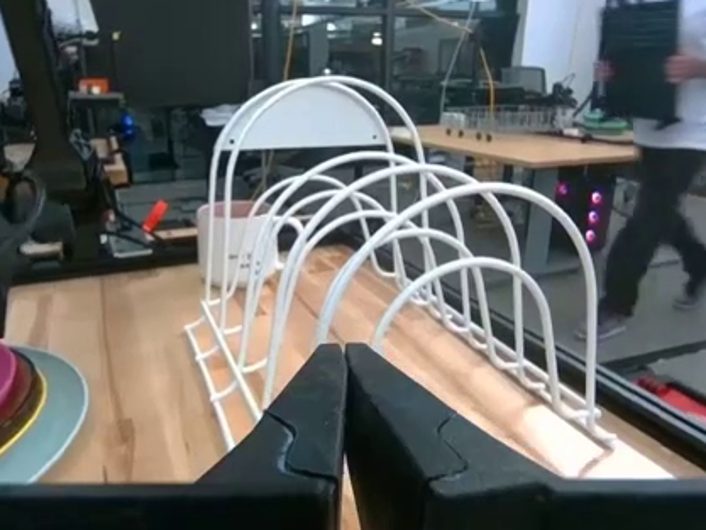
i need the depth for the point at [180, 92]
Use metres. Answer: 4.31 m
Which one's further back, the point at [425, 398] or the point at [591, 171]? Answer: the point at [591, 171]
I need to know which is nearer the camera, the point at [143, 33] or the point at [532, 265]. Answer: the point at [532, 265]
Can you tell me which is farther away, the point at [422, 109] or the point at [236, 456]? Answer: the point at [422, 109]
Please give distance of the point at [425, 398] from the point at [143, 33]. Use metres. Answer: 4.73 m
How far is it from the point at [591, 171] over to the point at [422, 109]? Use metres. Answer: 1.60 m
